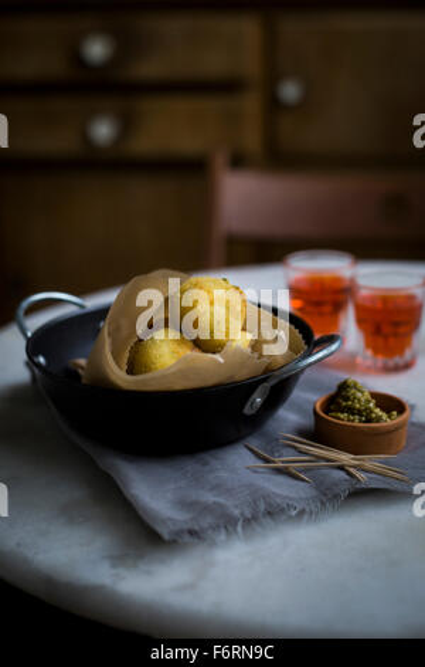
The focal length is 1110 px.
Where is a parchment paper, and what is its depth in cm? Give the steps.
Location: (187, 364)
Opposite edges: (97, 344), (301, 352)
Apparent size = √((301 − 97)² + (352 − 344)²) = 204 px
True size ≈ 13.3 cm
Distance = focal length × true size ÷ apparent size = 1110 × 13.3 ÷ 204 = 72.4 cm
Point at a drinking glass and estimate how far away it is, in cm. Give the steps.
Location: (320, 288)
Opposite edges: (312, 250), (330, 332)
Apparent size = √((330 − 312)² + (332 − 250)²) = 84 px
True size ≈ 7.7 cm
Distance = focal length × true size ÷ apparent size = 1110 × 7.7 ÷ 84 = 101.8 cm
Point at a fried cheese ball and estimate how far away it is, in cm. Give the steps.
Location: (213, 307)
Opposite edges: (193, 277), (247, 346)
Apparent size = √((247 − 193)² + (346 − 277)²) = 88 px
True size ≈ 6.0 cm
Distance = focal length × true size ÷ apparent size = 1110 × 6.0 ÷ 88 = 75.7 cm
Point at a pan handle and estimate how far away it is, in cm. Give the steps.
Location: (286, 372)
Opposite edges: (242, 410), (340, 337)
Apparent size = √((340 − 242)² + (410 − 337)²) = 122 px
True size ≈ 8.3 cm
Distance = focal length × true size ÷ apparent size = 1110 × 8.3 ÷ 122 = 75.5 cm
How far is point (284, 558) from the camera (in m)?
0.652
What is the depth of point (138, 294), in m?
0.775
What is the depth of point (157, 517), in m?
0.670
